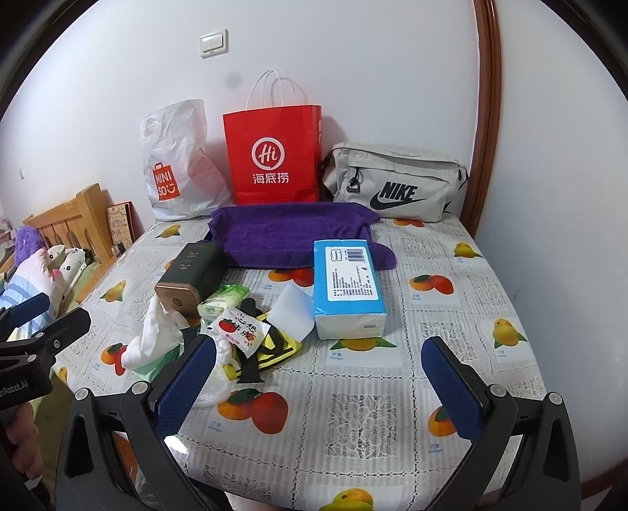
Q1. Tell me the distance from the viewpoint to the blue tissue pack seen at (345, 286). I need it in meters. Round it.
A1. 0.31 m

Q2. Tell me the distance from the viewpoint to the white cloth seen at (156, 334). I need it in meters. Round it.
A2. 0.26 m

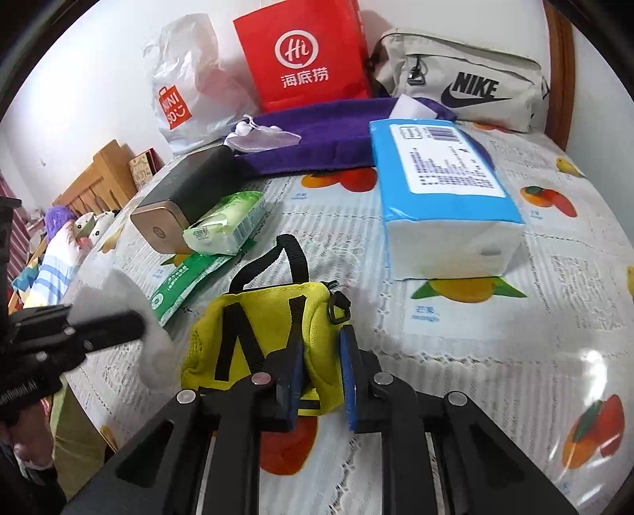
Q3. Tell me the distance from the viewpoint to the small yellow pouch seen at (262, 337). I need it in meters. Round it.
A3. 0.13 m

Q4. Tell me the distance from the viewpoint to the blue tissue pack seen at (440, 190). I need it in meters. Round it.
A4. 0.12 m

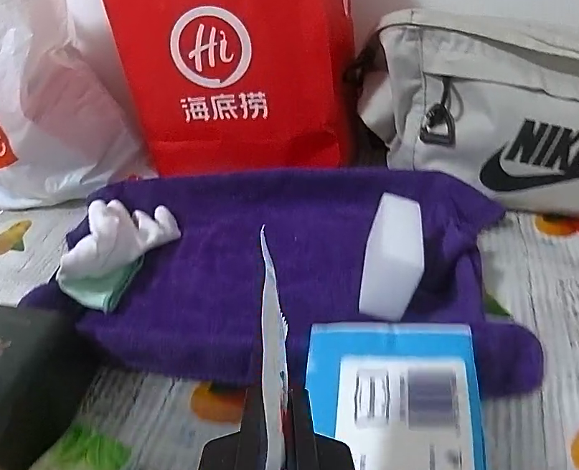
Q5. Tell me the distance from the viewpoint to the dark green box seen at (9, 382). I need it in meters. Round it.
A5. 0.22 m

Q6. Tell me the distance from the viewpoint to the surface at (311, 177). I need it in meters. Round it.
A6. 0.41 m

